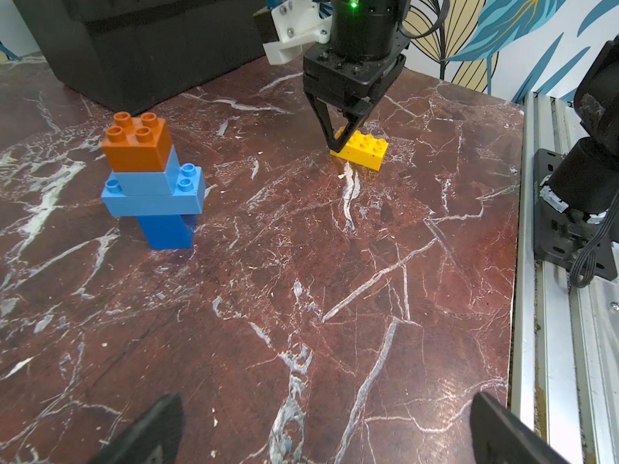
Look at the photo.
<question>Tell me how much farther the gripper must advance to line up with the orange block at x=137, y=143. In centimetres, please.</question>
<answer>13 centimetres</answer>
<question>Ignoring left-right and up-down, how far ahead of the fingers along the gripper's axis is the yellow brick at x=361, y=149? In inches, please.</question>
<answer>11 inches</answer>
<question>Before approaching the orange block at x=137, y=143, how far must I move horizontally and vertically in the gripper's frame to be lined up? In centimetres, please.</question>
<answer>12 centimetres to the left, 5 centimetres up</answer>
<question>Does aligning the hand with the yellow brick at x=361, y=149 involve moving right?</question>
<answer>yep</answer>
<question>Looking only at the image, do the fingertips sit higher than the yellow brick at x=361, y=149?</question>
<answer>nope</answer>
